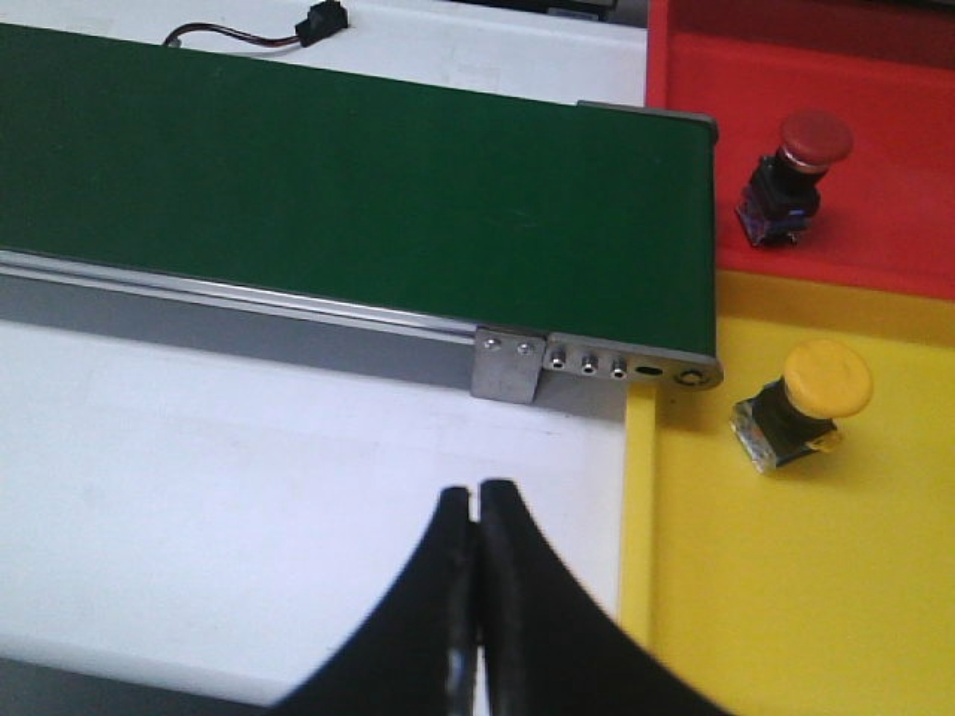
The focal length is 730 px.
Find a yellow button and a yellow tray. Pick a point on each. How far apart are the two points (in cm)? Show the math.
Yellow button: at (827, 376), depth ≈ 32.6 cm
Yellow tray: at (794, 588), depth ≈ 35.0 cm
Offset across the image ≈ 10.1 cm
Depth offset = 35.0 − 32.6 = 2.4 cm
Distance = √(offset across the image² + depth offset²) = √(10.1² + 2.4²) = 10.4 cm
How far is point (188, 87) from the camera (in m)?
0.403
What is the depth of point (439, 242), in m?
0.360
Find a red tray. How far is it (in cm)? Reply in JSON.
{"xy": [748, 63], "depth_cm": 53.8}
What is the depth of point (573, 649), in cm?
7.0
